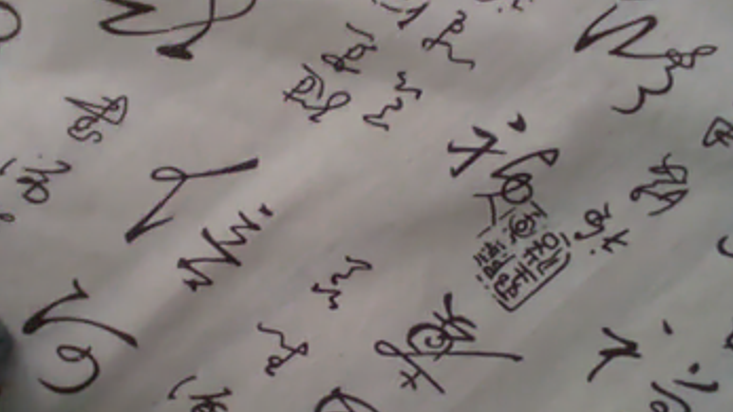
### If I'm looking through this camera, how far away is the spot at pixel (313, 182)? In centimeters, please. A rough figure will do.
32 centimeters

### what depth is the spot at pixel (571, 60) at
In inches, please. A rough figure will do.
12 inches

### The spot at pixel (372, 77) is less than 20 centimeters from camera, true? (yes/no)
No

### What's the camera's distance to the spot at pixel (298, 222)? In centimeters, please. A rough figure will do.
32 centimeters

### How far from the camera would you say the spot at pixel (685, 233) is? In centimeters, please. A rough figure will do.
33 centimeters

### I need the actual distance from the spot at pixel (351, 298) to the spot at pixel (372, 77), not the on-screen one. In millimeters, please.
74 millimeters

